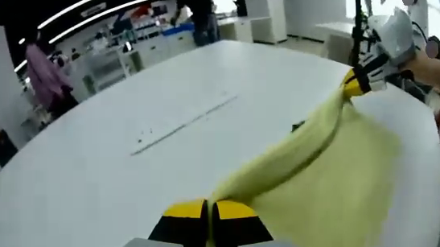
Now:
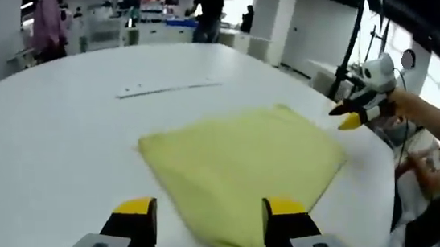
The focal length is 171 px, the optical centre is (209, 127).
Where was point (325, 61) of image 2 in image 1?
[330, 21]
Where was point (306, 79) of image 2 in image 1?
[319, 44]
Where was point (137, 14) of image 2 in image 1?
[132, 34]
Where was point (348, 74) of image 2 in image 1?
[365, 34]
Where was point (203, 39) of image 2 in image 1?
[205, 39]
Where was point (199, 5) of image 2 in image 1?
[184, 7]
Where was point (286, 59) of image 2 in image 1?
[292, 29]
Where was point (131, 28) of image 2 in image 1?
[130, 51]
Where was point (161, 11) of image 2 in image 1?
[154, 24]
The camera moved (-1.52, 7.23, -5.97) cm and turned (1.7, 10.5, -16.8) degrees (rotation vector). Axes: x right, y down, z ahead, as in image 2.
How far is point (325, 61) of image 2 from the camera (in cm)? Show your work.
Same point in image 1: (330, 21)
Lens distortion: too large to triangulate
Depth ≈ 356.4 cm
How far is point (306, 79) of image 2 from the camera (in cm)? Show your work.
Same point in image 1: (319, 44)
Lens distortion: too large to triangulate
Depth ≈ 387.7 cm
